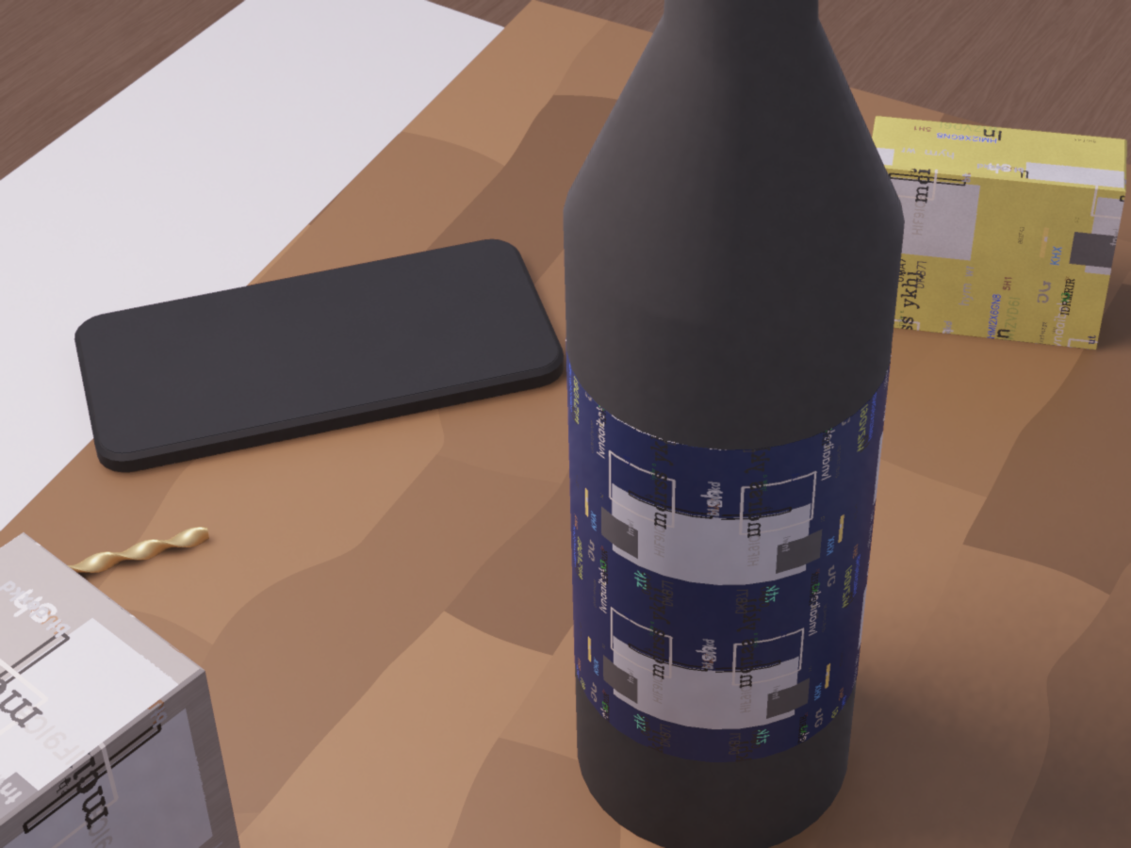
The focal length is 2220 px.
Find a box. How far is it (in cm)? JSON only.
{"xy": [1004, 229], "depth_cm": 71.3}
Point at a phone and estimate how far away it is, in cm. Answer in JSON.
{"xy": [313, 354], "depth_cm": 73.4}
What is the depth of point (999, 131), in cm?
71.8
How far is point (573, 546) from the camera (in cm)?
55.6
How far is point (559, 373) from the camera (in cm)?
73.2
